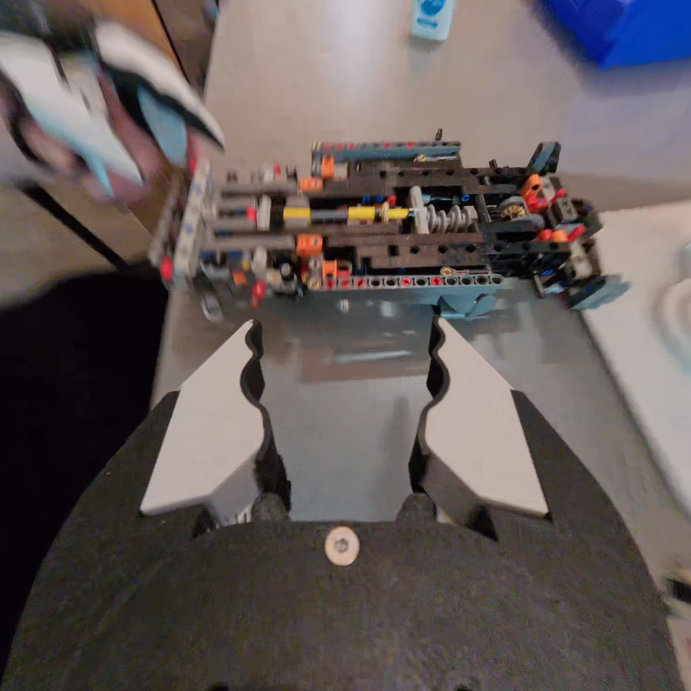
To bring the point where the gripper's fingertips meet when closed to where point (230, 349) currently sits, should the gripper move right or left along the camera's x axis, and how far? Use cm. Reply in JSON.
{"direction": "left", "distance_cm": 4.2}

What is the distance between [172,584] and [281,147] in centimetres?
34.2

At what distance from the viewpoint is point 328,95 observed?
1.051 feet

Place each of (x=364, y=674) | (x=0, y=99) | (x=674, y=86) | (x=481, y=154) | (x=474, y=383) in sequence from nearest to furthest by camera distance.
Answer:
1. (x=364, y=674)
2. (x=474, y=383)
3. (x=0, y=99)
4. (x=481, y=154)
5. (x=674, y=86)

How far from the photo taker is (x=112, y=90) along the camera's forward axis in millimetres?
209

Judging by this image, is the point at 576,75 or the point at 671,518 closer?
the point at 671,518

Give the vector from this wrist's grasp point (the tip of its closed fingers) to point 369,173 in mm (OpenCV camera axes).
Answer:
(15, -99, 39)

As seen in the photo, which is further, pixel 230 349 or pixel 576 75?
pixel 576 75

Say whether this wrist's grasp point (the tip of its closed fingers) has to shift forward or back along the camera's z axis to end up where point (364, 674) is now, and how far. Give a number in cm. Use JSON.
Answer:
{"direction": "back", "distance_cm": 11.5}

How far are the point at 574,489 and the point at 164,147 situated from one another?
0.314 metres

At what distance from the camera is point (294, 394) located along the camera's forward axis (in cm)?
19.4

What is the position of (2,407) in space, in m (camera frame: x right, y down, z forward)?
(-0.257, 0.047, 0.217)

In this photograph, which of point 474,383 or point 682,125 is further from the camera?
point 682,125

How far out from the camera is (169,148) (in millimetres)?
226

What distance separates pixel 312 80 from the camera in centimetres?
33.2

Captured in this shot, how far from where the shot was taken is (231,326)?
21.6 centimetres

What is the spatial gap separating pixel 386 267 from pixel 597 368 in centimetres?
15.7

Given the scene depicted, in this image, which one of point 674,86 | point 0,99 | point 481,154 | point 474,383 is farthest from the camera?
point 674,86

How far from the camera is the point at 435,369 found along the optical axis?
102mm

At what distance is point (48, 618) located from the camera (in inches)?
1.74

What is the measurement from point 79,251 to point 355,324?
1599 millimetres

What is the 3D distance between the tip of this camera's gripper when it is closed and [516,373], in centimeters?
12.4

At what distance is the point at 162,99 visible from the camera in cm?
18.8

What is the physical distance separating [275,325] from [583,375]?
21.1 cm

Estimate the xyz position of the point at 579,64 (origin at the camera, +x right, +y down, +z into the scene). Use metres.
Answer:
(0.262, -0.314, 0.325)

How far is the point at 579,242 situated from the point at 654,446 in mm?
128

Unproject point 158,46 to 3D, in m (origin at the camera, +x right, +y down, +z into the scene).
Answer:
(-0.305, -0.487, 0.472)
